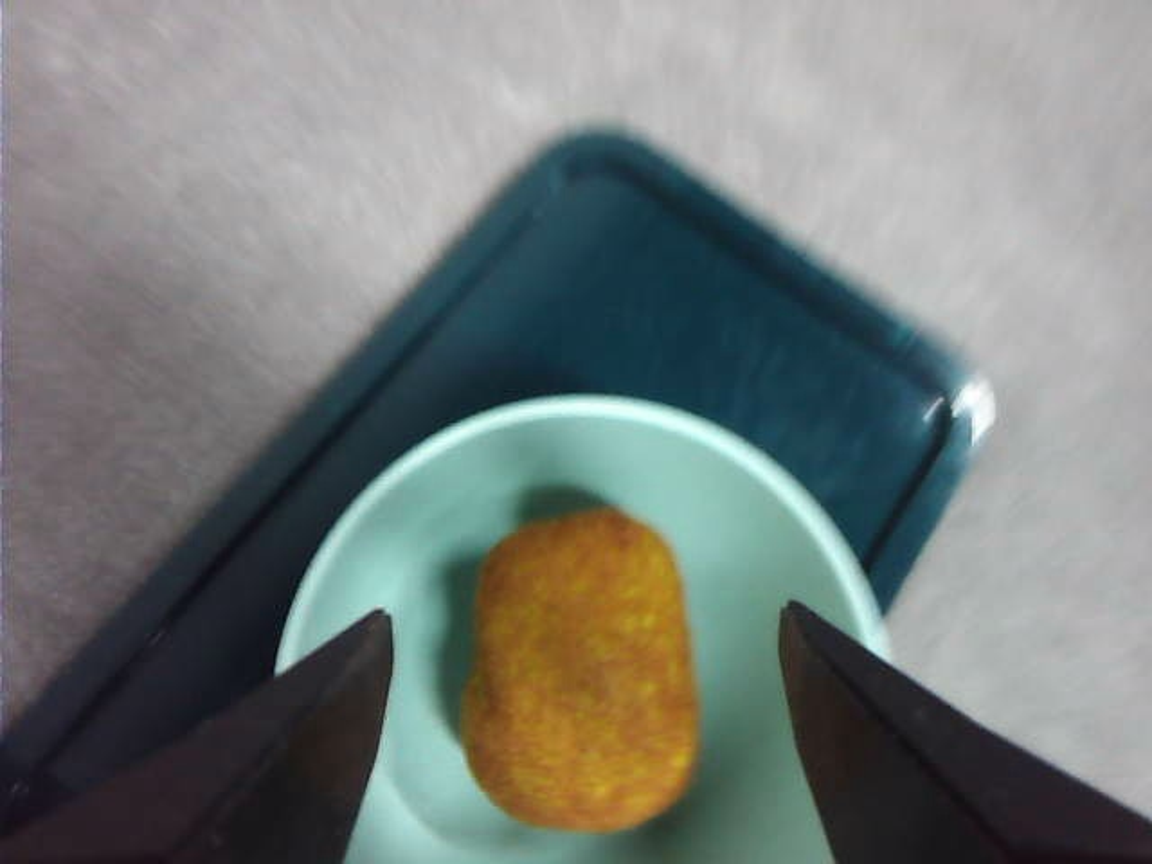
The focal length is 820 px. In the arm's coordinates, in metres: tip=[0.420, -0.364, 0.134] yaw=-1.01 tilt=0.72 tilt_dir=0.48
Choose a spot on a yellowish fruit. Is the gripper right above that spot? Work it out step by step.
Yellowish fruit: at (580, 670)
Where the gripper would land: (578, 663)
Error right in the picture ~ 0.000 m
Error up in the picture ~ -0.001 m
Picture right, in the arm's axes = (cos(yaw), sin(yaw)) = (cos(-1.01), sin(-1.01)) = (0.532, -0.847)
Picture up, in the arm's axes = (-sin(yaw), cos(yaw)) = (0.847, 0.532)
Move = error right * picture right + error up * picture up = 0.000 * (0.532, -0.847) + (-0.001) * (0.847, 0.532) = (-0.001, -0.001) m
Goal = tip + move = (0.420, -0.364) + (-0.001, -0.001) = (0.419, -0.365) m
Length of the move = sqrt((-0.001)**2 + (-0.001)**2) = 0.001 m
Lined up (within 0.02 m)? 0.001 < 0.02, so yes
